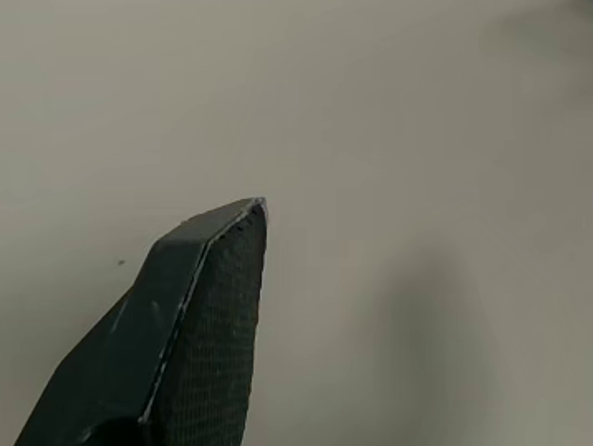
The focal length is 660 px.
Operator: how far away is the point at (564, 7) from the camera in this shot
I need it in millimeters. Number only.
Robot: 208
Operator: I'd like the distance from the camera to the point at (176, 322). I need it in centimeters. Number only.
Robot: 6.8
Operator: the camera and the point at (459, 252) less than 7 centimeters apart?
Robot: No
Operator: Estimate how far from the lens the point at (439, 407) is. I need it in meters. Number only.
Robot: 0.140
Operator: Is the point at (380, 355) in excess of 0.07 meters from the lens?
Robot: Yes
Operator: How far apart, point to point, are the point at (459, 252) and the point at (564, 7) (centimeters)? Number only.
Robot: 10.5
